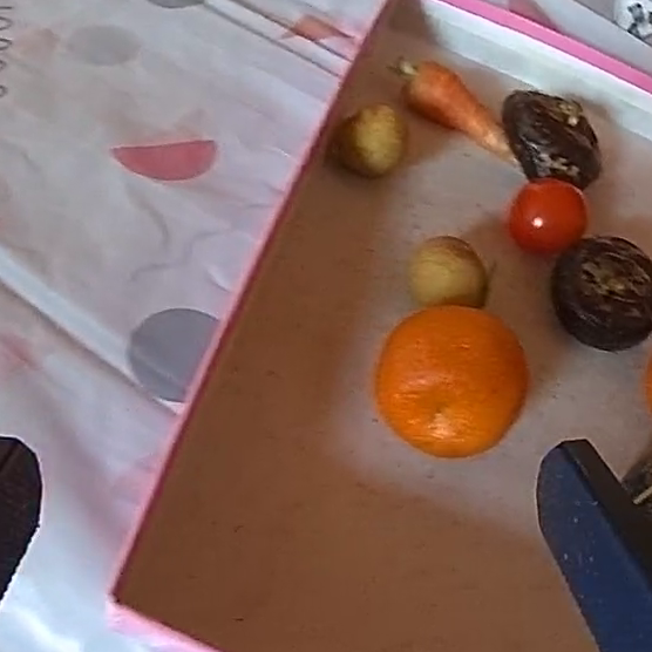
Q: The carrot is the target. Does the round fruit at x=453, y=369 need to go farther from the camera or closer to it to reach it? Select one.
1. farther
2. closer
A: 1
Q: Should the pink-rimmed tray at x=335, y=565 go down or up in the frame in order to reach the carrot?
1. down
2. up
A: 2
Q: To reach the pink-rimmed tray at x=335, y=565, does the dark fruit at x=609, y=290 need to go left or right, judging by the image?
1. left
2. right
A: 1
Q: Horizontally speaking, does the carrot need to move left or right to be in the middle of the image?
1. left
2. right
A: 1
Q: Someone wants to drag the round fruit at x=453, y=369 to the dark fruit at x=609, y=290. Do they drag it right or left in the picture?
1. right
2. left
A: 1
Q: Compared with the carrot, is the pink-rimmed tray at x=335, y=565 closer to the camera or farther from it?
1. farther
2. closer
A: 2
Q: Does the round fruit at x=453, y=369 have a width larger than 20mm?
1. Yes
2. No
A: 1
